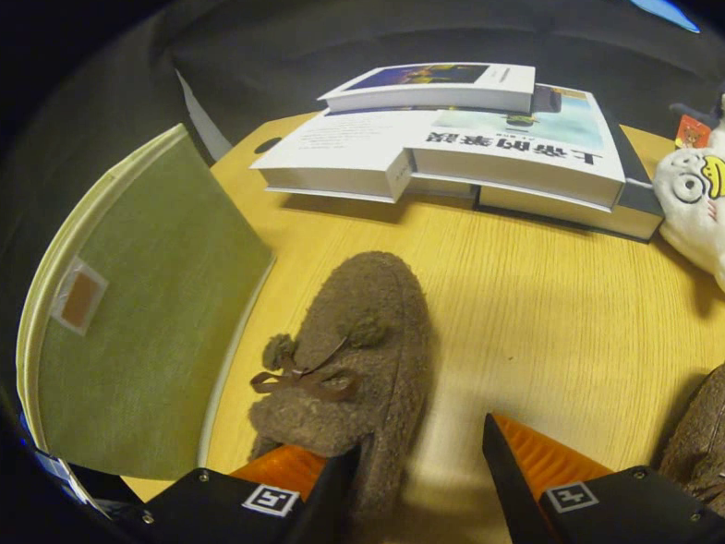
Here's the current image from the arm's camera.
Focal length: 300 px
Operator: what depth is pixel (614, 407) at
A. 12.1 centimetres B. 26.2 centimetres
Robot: A
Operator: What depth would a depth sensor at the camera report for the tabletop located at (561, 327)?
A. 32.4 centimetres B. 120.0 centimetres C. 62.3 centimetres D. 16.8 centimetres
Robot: D
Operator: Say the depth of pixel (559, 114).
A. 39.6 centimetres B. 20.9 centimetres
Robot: B
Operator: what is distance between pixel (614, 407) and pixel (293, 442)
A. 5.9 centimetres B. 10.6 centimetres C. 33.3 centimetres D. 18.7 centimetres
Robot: D
